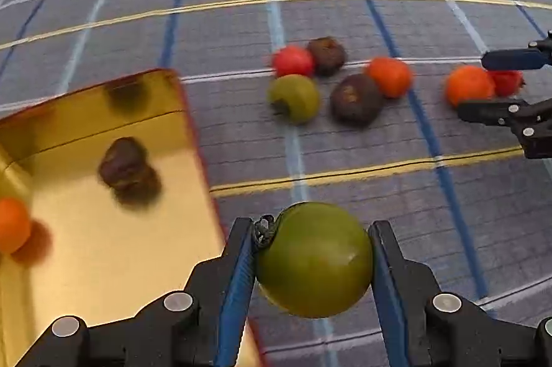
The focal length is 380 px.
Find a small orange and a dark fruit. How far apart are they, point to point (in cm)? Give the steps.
Small orange: pixel (393, 75), depth: about 28.3 cm
Dark fruit: pixel (355, 100), depth: about 27.2 cm
Difference across the image: about 3.7 cm
Depth difference = 28.3 - 27.2 = 1.1 cm
Total distance = sqrt(difference across the image^2 + depth difference^2) = sqrt(3.7^2 + 1.1^2) = 3.9 cm
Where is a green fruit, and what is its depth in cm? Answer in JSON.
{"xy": [316, 260], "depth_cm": 10.4}
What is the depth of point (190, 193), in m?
0.24
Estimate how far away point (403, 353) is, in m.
0.07
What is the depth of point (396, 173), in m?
0.26
